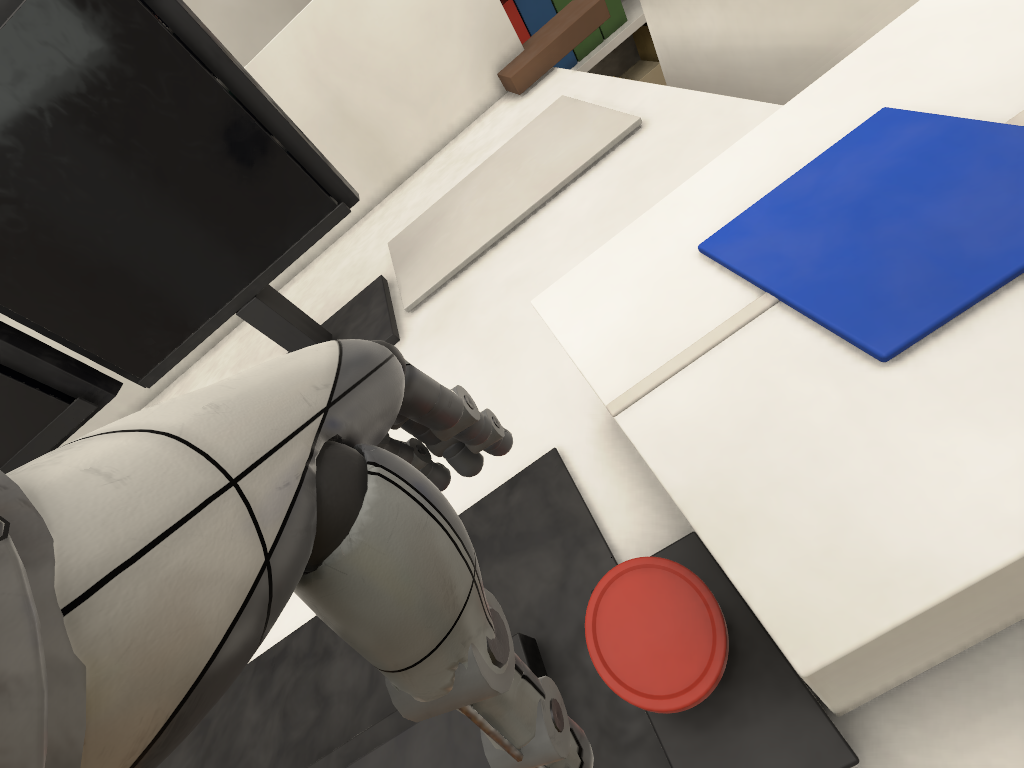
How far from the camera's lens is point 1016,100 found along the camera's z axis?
0.228 meters

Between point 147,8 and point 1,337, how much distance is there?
535 mm

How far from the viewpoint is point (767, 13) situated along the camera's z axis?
63.3cm

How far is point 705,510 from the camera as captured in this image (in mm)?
198

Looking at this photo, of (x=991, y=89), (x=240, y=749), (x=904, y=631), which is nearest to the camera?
(x=904, y=631)

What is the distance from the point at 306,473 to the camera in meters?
0.074

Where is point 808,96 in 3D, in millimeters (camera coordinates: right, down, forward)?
(208, -202, 317)

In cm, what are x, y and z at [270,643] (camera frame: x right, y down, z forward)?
(-29.5, 31.7, 55.2)

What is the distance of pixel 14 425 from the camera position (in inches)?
29.65

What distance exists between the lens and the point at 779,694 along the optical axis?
0.255m

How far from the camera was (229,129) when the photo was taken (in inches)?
25.18

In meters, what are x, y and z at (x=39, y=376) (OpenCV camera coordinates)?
(-0.772, -0.012, 0.739)

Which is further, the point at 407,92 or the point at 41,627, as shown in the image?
the point at 407,92

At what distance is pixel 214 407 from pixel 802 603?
0.191 meters

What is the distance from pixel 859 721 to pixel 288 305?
36.81 inches

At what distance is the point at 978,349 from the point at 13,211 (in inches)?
39.45

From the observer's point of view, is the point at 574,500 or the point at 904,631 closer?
the point at 904,631

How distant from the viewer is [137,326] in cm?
75.7

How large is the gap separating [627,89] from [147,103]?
79.6cm

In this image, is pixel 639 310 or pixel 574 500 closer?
pixel 639 310

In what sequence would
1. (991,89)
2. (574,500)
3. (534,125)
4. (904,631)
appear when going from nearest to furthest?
(904,631)
(991,89)
(574,500)
(534,125)

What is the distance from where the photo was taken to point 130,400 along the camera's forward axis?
60.47 inches

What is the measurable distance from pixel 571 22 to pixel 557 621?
4.576 ft
